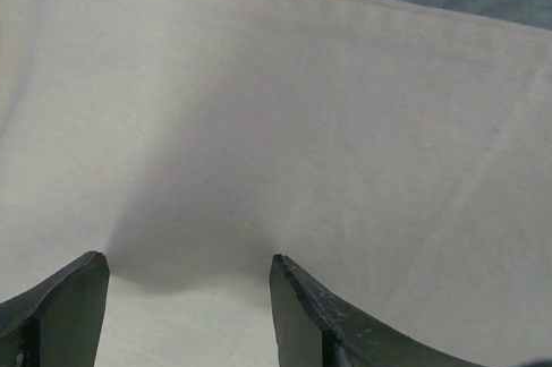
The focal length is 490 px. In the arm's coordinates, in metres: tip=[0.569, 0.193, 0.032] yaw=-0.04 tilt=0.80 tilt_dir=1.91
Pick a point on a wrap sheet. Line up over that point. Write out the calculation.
Wrap sheet: pixel (243, 116)
Spot straight below the gripper: (203, 252)
Gap right in the picture ≈ 0.013 m
Gap up in the picture ≈ 0.044 m
Picture right, in the arm's axes = (cos(yaw), sin(yaw)) = (cos(-0.04), sin(-0.04)) = (0.999, -0.040)
Picture up, in the arm's axes = (-sin(yaw), cos(yaw)) = (0.040, 0.999)
Move = gap right * picture right + gap up * picture up = 0.013 * (0.999, -0.040) + 0.044 * (0.040, 0.999) = (0.015, 0.043) m
New position = tip + move = (0.569, 0.193) + (0.015, 0.043) = (0.584, 0.236) m
Distance to move = sqrt(0.015^2 + 0.043^2) = 0.046 m
Lined up before the move (within 0.02 m)? 0.046 >= 0.02, so no
